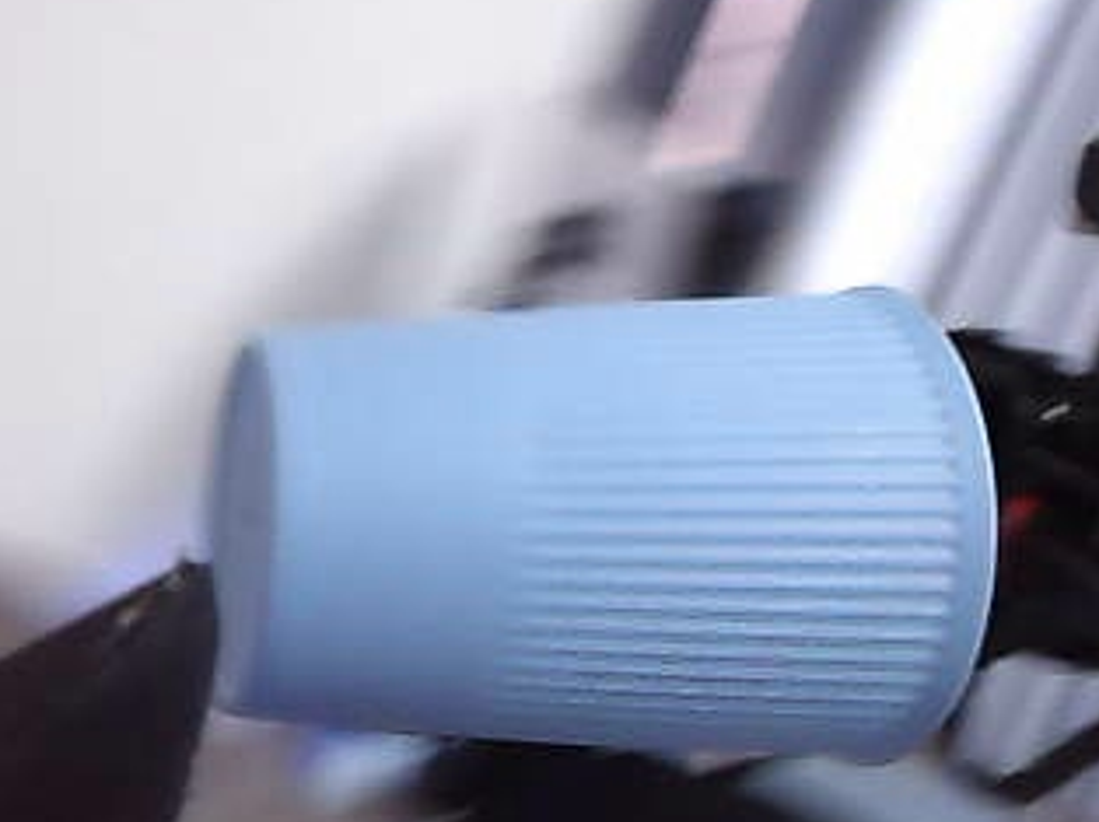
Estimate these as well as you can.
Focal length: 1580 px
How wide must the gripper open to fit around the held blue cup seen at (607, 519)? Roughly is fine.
7 cm or so.
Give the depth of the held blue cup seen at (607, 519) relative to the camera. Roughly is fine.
24 cm from the camera.
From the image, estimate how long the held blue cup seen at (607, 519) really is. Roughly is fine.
12 cm.
